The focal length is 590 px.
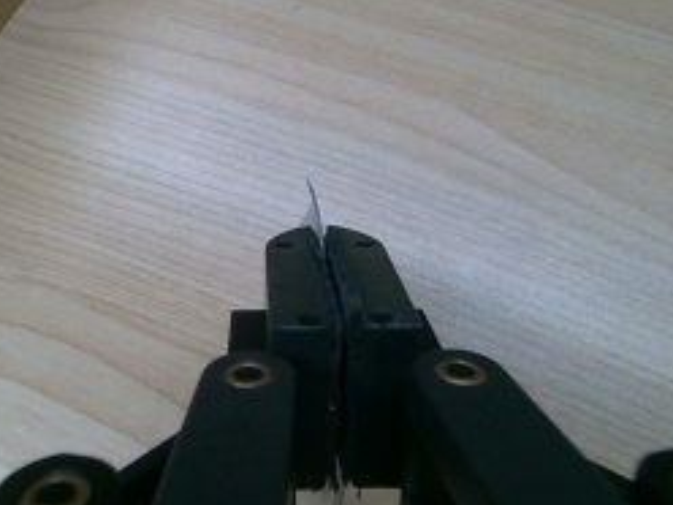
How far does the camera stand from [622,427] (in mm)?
147

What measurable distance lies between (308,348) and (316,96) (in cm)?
11.6

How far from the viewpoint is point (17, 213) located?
0.17 m

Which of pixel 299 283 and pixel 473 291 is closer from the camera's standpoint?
pixel 299 283

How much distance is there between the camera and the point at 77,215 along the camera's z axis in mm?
165

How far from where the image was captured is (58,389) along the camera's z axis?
14.7 cm

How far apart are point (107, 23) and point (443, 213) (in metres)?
0.13

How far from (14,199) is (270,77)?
86mm

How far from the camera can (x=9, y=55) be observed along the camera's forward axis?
18.4cm

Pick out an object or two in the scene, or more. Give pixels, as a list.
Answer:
- tea bag packet (313, 210)

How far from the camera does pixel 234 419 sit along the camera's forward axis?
0.06m

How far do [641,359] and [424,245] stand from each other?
0.06 meters

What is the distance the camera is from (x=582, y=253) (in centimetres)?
16.2

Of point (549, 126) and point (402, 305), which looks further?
point (549, 126)

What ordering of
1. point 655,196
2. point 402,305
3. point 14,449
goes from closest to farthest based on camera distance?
point 402,305
point 14,449
point 655,196

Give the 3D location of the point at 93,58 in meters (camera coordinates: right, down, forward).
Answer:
(-0.080, -0.064, 0.184)

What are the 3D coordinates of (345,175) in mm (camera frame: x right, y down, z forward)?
(2, -22, 169)

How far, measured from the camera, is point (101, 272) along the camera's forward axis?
0.520ft
